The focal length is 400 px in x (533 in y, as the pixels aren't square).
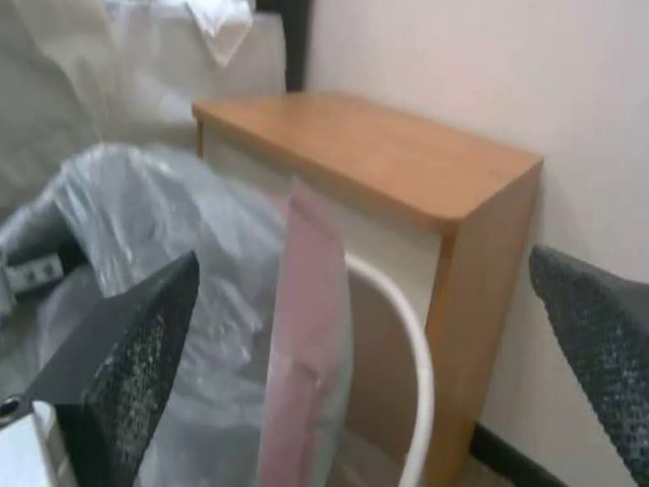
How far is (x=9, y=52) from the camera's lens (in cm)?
37.8

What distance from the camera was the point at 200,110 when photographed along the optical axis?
54.7 cm

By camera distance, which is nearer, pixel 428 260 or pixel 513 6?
pixel 428 260

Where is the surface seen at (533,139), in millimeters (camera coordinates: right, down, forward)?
(317, -118, 599)

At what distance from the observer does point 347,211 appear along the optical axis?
43.4 centimetres

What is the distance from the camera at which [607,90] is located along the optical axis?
1.733ft

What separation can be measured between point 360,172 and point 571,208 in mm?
368

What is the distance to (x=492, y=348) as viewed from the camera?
0.661 metres

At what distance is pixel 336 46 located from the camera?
0.786m

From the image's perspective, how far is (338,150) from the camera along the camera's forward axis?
18.80 inches

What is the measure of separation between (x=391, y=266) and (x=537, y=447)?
500 millimetres

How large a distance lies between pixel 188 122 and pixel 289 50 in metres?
0.289

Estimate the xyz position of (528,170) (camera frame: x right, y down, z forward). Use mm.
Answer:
(274, -73, 531)

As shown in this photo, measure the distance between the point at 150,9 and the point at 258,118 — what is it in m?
0.198

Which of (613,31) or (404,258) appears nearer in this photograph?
(404,258)

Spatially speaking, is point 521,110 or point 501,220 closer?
point 501,220

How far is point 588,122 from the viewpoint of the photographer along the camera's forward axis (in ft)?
1.800

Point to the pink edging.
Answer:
[304, 342]
